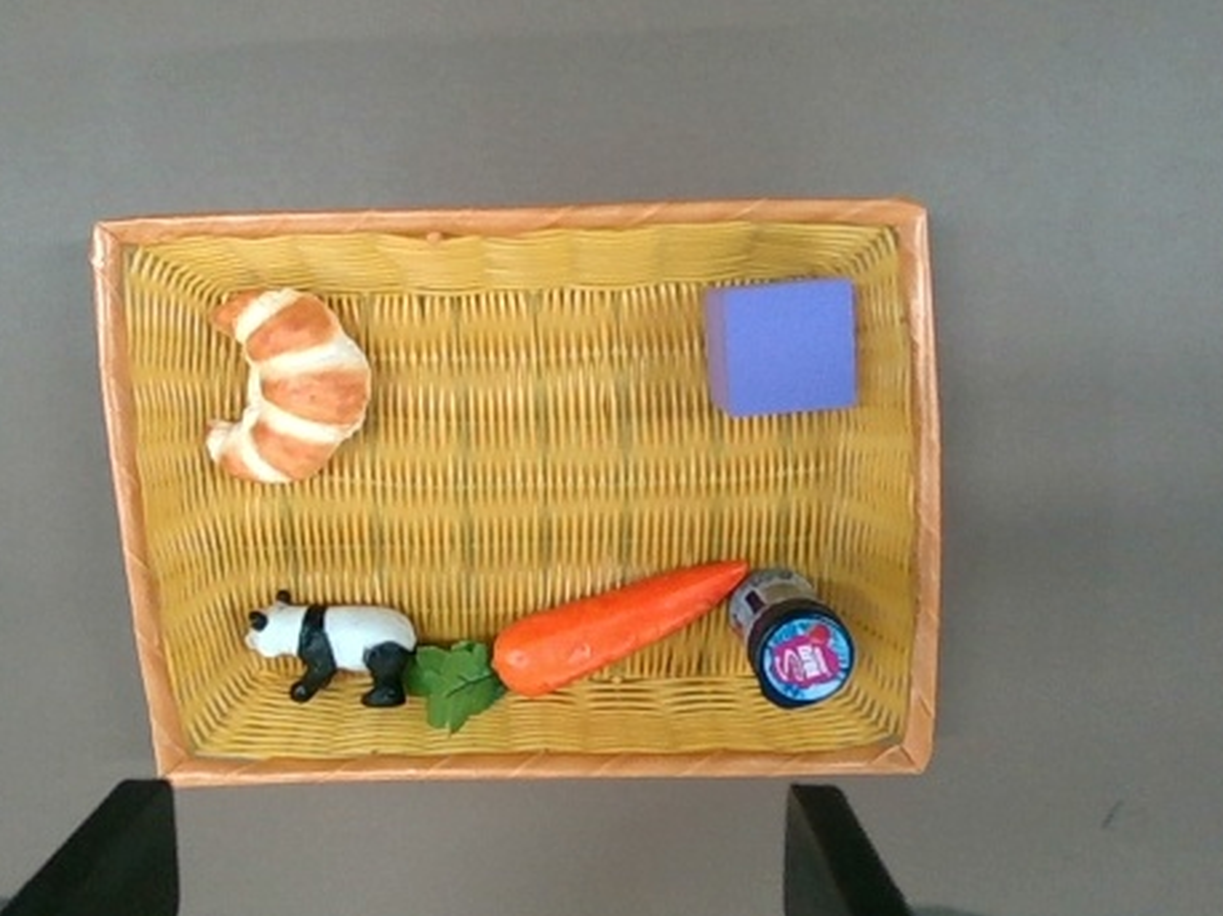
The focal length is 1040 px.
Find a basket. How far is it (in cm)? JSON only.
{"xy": [546, 458], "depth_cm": 55.8}
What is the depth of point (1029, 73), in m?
0.534
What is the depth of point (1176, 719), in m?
0.584
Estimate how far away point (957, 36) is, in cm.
53.1
